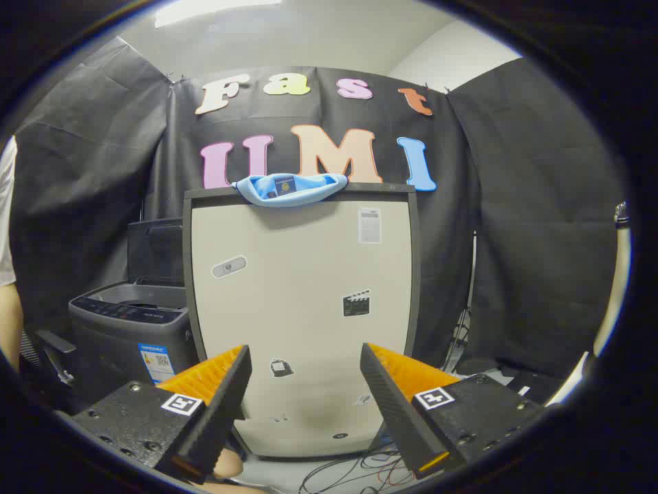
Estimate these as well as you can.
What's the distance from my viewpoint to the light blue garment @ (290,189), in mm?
315 mm.

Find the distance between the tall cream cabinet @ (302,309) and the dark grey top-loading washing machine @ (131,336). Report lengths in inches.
13.3 in.

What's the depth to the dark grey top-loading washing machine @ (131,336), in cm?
26.0 cm.

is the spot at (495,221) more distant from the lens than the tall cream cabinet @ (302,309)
Yes.

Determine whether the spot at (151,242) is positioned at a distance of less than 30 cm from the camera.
No.

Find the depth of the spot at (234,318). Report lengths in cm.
30.9 cm.

